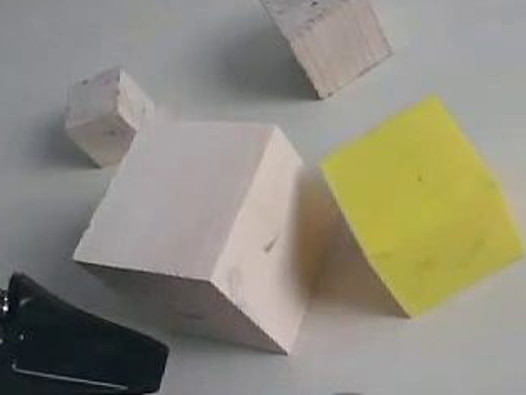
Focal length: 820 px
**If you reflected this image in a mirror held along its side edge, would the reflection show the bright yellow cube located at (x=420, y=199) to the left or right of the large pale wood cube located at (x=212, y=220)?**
Left.

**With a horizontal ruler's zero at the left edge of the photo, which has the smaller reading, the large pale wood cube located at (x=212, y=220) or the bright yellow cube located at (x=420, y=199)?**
The large pale wood cube.

